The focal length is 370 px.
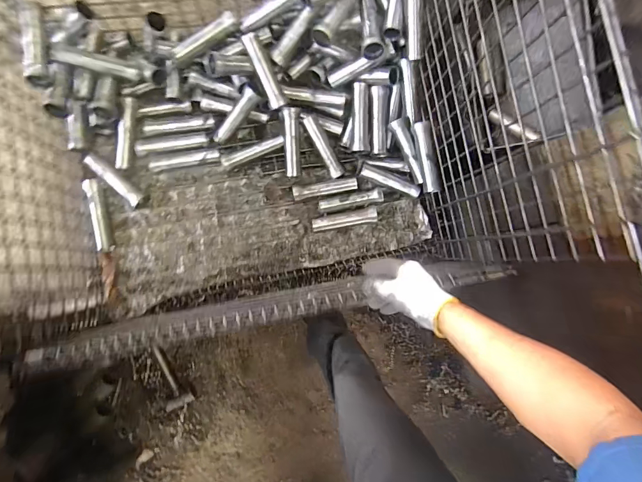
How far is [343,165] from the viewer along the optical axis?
1.090 metres

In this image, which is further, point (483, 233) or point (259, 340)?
point (259, 340)

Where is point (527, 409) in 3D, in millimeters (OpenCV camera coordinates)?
(218, 178, 393)

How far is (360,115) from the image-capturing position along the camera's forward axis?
1.032m

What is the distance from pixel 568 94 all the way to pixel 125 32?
997 millimetres

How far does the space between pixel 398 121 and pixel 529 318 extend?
0.598m

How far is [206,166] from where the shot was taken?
1060 millimetres

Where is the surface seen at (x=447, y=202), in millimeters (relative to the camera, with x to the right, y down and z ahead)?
(331, -100, 973)

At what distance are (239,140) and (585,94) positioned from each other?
83.0 cm

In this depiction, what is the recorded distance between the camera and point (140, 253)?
1.029m

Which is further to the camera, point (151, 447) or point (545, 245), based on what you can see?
point (151, 447)

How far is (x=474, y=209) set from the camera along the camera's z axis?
85.7cm

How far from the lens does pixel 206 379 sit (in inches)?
44.98

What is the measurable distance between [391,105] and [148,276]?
814 mm

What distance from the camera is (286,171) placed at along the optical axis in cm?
106.6

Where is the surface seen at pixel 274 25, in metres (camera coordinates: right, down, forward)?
(-0.121, -0.565, 0.982)

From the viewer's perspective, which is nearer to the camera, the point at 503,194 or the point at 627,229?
the point at 627,229

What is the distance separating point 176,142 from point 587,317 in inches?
41.13

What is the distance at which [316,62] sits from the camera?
1.028m

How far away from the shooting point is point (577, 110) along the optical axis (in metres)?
0.516

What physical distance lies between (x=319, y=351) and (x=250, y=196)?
473 millimetres

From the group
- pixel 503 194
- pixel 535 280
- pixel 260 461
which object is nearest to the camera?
pixel 503 194

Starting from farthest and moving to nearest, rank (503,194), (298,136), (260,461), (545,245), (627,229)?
1. (260,461)
2. (298,136)
3. (503,194)
4. (545,245)
5. (627,229)
